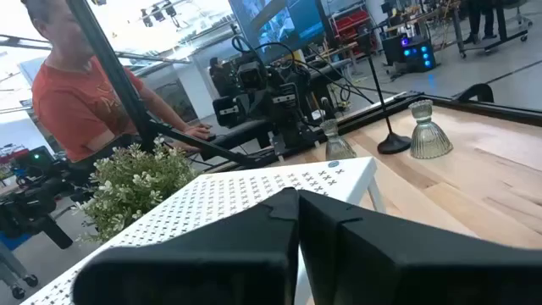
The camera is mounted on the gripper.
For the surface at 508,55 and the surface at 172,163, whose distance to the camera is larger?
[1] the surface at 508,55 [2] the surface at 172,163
[1] the surface at 508,55
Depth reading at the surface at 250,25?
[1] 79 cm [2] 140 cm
[2] 140 cm
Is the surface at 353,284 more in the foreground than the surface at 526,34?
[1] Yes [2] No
[1] Yes
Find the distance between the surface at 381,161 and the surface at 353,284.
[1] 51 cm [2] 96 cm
[1] 51 cm
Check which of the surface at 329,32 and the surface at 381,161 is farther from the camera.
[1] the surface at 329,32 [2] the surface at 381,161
[1] the surface at 329,32
